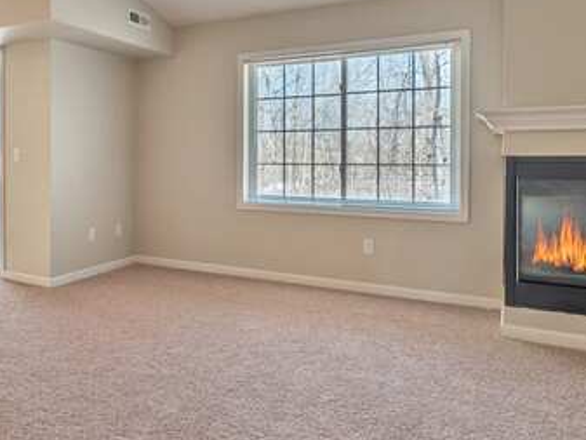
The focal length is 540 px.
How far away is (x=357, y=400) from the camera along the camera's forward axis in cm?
273

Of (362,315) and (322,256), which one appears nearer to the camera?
(362,315)

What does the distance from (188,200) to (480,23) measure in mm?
3005

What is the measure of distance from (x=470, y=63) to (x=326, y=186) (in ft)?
5.03

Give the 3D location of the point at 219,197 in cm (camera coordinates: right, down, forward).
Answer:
(-74, -23, 528)

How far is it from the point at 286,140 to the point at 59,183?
2138 mm

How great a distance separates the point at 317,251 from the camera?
4.98 m

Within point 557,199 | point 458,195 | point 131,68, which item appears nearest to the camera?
point 557,199

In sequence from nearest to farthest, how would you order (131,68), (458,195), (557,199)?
(557,199) → (458,195) → (131,68)

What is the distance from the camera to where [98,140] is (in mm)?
4990

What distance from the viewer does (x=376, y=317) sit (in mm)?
4137

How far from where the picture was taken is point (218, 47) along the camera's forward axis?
5138 mm

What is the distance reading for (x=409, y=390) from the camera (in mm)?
2906

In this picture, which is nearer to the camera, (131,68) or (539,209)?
(539,209)

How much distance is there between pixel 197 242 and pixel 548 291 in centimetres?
303

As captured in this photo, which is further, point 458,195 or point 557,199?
point 458,195

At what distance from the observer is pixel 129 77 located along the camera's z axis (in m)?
5.38

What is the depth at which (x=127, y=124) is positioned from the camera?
5.41 metres

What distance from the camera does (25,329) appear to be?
337 cm

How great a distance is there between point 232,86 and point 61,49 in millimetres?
1637

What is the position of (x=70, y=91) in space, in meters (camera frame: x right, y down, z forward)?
(-2.03, -1.17, 4.55)

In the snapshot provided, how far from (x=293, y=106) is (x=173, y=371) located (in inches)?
115

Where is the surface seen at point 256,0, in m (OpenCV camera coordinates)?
(-0.33, -1.96, 4.68)
